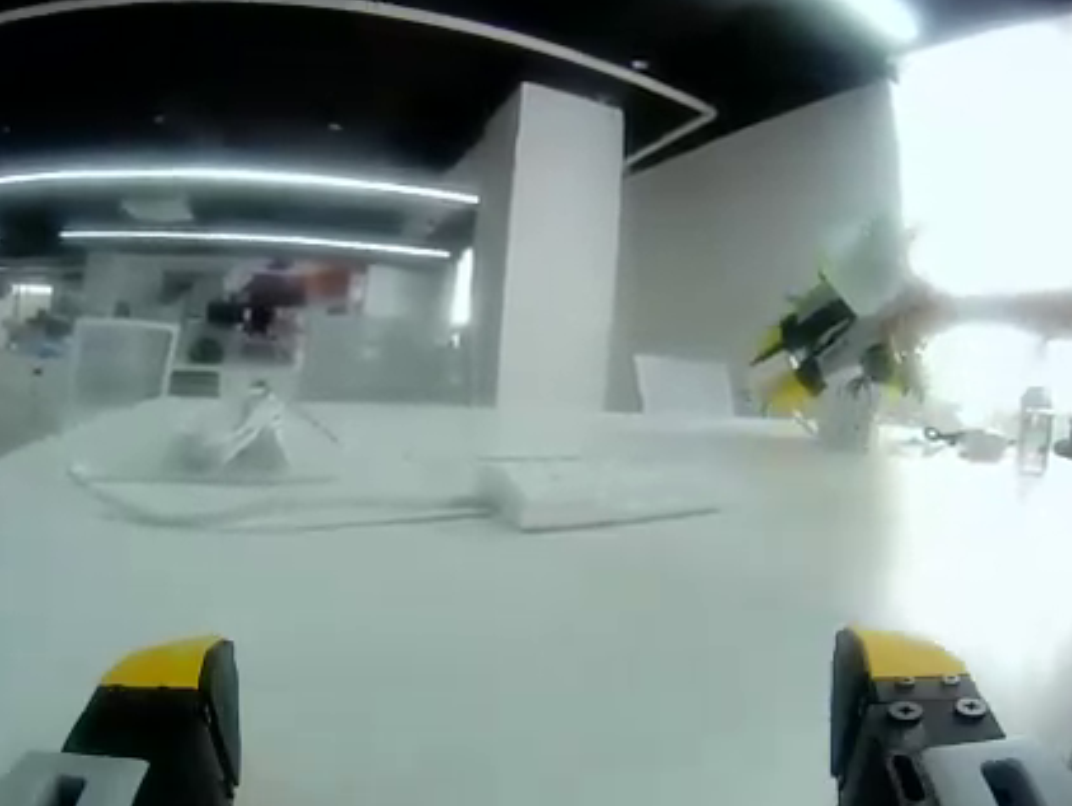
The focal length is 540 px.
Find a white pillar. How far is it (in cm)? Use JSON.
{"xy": [544, 161], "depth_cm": 278.9}
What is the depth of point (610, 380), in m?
3.19
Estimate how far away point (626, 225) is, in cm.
337.0
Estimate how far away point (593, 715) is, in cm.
16.0
